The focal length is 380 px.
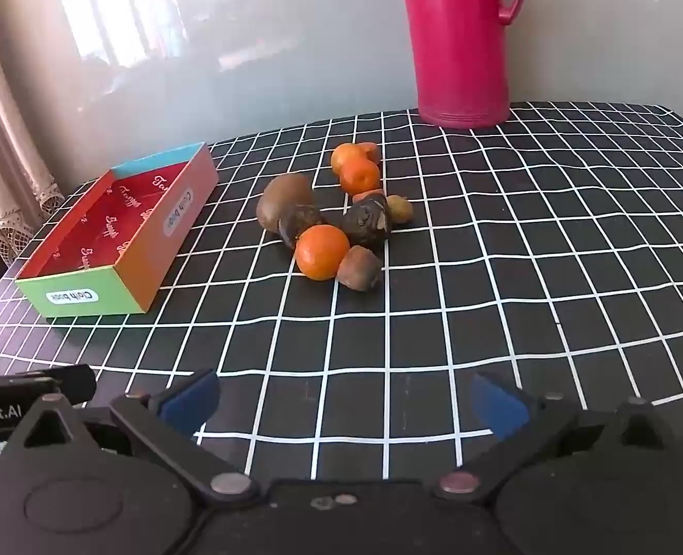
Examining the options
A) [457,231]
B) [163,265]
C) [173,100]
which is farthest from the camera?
[173,100]

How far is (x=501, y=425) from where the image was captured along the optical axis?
10.0 centimetres

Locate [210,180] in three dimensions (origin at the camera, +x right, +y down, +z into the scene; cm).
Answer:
(-16.2, -12.1, 45.2)

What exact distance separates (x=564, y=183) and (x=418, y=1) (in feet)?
0.921

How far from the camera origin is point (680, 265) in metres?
0.230

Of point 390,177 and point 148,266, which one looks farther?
point 390,177

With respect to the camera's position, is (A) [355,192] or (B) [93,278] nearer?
(B) [93,278]

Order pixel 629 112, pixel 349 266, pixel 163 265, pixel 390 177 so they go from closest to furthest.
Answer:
1. pixel 349 266
2. pixel 163 265
3. pixel 390 177
4. pixel 629 112

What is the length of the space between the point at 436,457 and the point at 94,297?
306 mm

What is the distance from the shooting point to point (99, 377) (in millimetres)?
265

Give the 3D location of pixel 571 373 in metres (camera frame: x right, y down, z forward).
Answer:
(0.138, 0.057, 0.198)

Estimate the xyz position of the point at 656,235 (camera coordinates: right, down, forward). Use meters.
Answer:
(0.282, -0.038, 0.260)

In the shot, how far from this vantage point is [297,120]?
1.933 feet

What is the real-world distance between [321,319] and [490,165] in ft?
0.840

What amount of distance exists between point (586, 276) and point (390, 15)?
1.485 feet

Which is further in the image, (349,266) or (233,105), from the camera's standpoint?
(233,105)

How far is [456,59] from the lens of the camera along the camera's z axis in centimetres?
41.0

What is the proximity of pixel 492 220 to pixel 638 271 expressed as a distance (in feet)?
0.446

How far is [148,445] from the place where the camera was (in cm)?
6.3

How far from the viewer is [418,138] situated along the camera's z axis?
460mm

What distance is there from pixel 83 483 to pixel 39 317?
424 mm

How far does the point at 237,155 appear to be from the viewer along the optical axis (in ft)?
1.738

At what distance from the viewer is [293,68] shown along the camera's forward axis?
1.747 feet
